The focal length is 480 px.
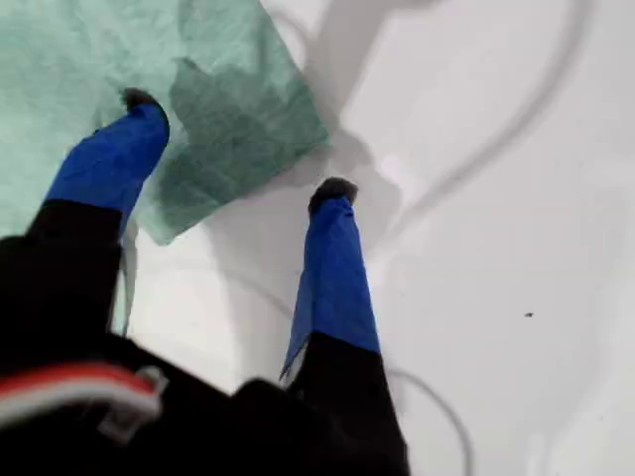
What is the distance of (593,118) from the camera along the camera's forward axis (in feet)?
0.57

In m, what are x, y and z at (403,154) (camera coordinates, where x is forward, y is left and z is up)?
(0.194, -0.035, 0.034)

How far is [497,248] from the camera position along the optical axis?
0.663 ft

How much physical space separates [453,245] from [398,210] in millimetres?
28

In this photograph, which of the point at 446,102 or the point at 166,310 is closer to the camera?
the point at 446,102

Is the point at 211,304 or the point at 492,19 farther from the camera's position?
the point at 211,304

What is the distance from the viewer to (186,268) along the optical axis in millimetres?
242

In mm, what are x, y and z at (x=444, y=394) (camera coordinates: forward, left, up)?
(240, -64, -77)

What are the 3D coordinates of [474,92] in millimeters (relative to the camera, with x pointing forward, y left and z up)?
(179, -58, 53)

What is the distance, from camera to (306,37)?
0.600 ft

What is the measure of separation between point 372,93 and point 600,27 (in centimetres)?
7.8

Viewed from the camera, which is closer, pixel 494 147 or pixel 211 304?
pixel 494 147

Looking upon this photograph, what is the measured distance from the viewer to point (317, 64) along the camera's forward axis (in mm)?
187

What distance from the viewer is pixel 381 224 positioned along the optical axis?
209 millimetres

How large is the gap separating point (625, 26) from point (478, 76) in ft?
0.15

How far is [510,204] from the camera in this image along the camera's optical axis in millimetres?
193

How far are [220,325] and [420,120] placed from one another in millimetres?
144

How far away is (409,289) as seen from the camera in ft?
0.72

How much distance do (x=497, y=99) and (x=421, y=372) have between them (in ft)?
0.43

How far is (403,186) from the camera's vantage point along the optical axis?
0.657ft

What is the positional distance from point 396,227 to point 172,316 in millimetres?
131
